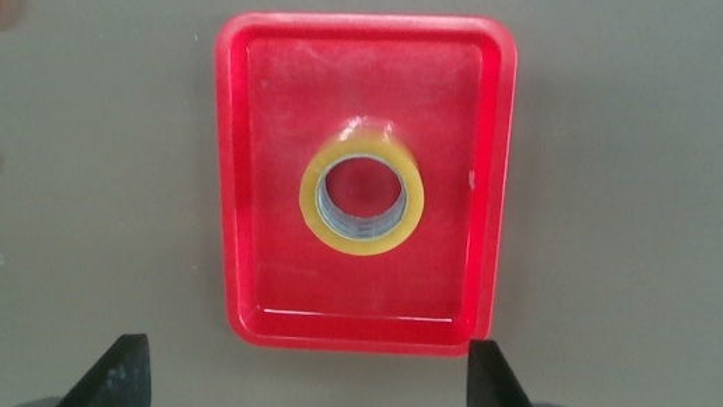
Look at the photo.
Input: Looking at the tape at column 353, row 235, how wide is it?
Output: approximately 11.1 cm
